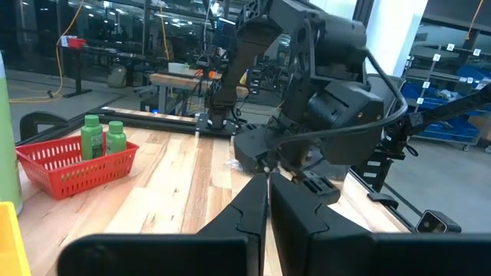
1. side-to-side offset of the basket @ (64, 175) from fingertips
Reply in plain English.
It comes to 283 millimeters to the left.
2. What's the approach-axis offset to the basket @ (64, 175) from the fingertips? Reply in plain English.
Looks like 227 millimeters.
